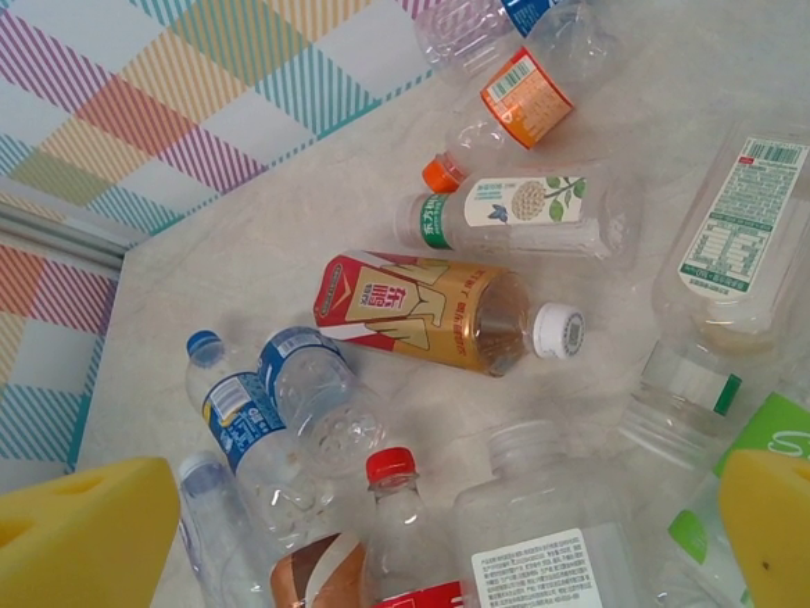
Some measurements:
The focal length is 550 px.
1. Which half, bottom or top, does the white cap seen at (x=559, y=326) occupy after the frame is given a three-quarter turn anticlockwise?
Bottom
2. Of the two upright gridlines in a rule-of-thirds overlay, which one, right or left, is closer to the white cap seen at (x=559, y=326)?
Right
